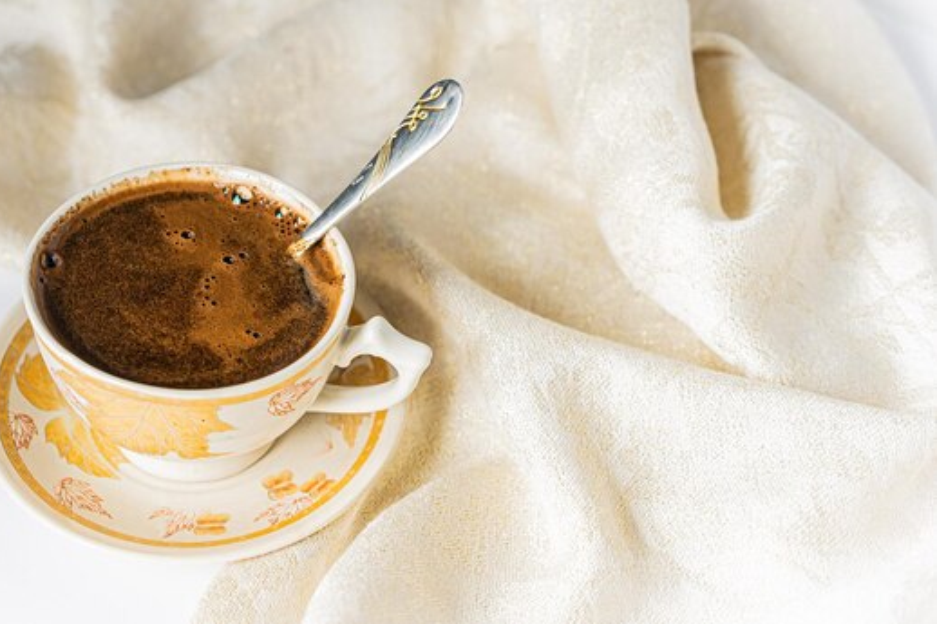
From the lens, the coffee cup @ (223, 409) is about 53 cm away.
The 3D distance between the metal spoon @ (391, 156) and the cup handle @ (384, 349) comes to 5 cm.
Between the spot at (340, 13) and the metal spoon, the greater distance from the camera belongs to the spot at (340, 13).
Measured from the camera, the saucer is 55 cm away.
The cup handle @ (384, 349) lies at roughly 55 cm from the camera.
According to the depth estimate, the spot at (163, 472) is 55 cm from the camera.
